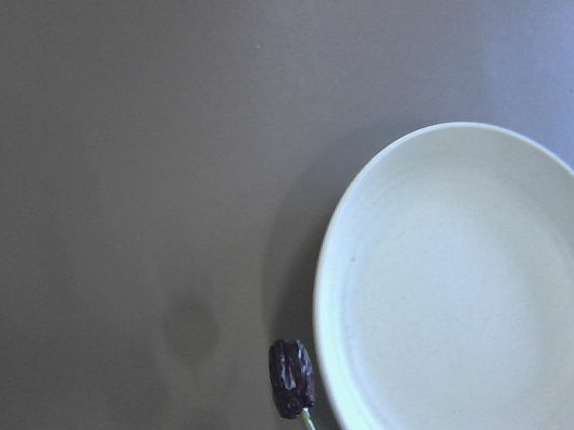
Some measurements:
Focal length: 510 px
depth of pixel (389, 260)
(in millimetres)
Maybe 277 millimetres.
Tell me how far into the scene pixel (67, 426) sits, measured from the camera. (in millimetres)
Maybe 210 millimetres.
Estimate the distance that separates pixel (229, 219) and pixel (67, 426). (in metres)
Around 0.117 metres.
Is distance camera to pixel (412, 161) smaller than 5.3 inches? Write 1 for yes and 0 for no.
0
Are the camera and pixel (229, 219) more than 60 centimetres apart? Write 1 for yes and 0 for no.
0
